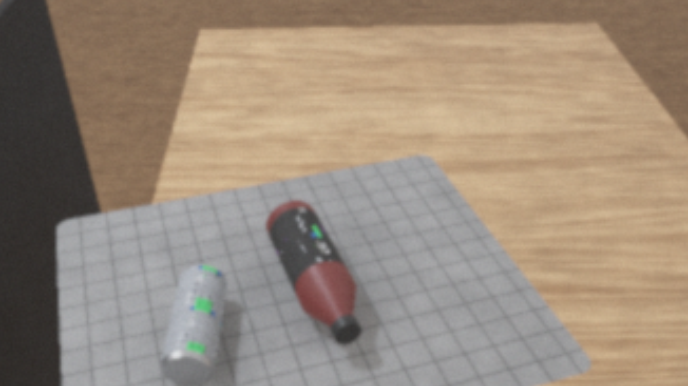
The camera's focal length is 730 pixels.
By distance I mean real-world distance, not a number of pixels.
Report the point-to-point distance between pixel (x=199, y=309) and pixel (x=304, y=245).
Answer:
13.8 cm
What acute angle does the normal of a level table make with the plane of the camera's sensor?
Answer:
35°
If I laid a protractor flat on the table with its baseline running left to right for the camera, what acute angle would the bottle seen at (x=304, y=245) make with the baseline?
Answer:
70°
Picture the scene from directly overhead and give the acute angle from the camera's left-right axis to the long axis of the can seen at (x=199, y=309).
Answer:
89°
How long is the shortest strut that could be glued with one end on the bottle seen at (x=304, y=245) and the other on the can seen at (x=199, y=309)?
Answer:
6.6 cm
